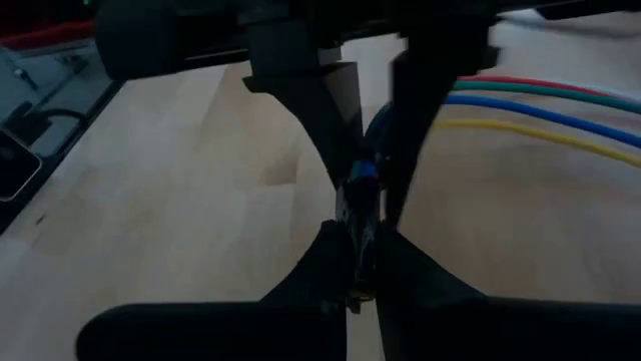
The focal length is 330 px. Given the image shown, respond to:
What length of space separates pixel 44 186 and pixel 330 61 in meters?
0.254

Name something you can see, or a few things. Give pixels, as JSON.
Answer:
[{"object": "cables", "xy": [560, 115]}]

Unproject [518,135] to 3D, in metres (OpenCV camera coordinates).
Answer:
(0.124, -0.029, 0.206)

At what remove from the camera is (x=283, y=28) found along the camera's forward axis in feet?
0.356

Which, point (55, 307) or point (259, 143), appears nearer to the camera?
point (55, 307)

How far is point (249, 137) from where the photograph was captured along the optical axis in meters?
0.244

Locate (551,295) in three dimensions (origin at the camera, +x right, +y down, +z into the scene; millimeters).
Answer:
(98, 49, 138)

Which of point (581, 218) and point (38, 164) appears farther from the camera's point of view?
point (38, 164)

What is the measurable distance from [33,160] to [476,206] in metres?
0.308

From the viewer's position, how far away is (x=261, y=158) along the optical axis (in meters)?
0.227

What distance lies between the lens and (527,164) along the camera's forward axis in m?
0.189

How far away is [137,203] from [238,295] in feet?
0.354

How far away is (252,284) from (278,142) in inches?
4.17

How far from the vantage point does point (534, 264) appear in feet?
0.488

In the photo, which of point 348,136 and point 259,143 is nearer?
point 348,136

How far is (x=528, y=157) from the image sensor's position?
0.631 ft

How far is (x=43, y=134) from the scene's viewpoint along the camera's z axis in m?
0.257

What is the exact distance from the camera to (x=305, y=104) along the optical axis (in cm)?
11.9
